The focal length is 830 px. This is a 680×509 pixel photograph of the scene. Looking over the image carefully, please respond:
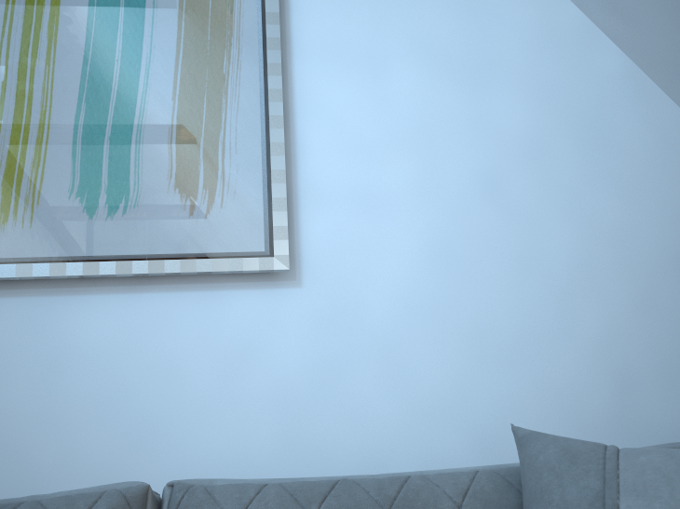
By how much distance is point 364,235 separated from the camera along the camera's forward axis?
207 cm

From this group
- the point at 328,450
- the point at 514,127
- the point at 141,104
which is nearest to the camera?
the point at 328,450

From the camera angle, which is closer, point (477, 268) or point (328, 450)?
point (328, 450)

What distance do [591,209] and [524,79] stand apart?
40 cm

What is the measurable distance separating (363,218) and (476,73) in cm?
52

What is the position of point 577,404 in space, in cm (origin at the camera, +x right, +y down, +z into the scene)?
(59, 37, 202)

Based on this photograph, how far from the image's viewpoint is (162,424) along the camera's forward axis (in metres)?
1.90

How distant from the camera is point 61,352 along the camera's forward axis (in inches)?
75.5

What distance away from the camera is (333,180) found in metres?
2.10

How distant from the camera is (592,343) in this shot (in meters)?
2.06

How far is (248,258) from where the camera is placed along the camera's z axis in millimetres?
1982

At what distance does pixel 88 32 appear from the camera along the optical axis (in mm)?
2084

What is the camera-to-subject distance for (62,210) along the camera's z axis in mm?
1967

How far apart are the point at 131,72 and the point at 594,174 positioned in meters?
1.23

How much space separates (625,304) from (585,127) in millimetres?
495

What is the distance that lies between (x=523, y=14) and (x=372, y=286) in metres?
0.90

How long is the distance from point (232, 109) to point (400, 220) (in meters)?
0.50

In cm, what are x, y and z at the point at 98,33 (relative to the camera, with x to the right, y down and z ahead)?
(-60, -55, 209)

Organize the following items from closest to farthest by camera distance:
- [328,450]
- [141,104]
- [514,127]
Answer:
[328,450] → [141,104] → [514,127]

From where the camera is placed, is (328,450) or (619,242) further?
(619,242)

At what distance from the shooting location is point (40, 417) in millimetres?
1880

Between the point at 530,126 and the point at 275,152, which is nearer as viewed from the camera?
the point at 275,152

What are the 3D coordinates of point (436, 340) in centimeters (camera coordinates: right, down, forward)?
(24, 21, 202)
